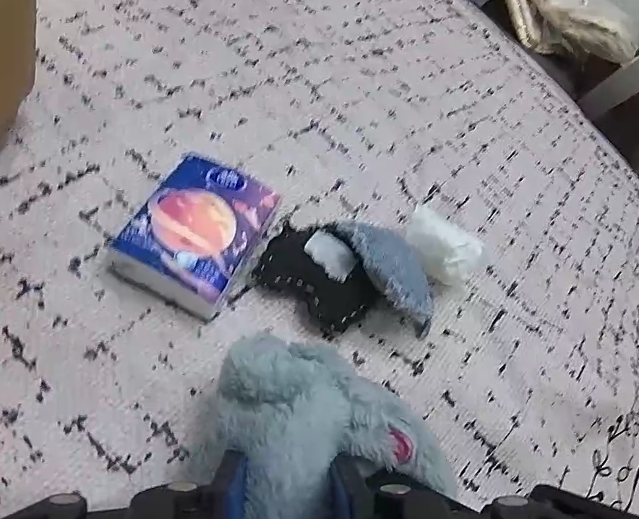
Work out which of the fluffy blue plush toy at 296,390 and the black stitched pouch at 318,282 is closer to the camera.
The fluffy blue plush toy.
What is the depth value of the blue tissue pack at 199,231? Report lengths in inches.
9.0 in.
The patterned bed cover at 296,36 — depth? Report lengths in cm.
37.5 cm.
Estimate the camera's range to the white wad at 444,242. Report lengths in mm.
279 mm.
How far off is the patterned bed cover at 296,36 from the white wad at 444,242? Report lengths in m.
0.200 m.
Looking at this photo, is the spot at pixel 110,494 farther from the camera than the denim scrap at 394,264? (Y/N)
N.
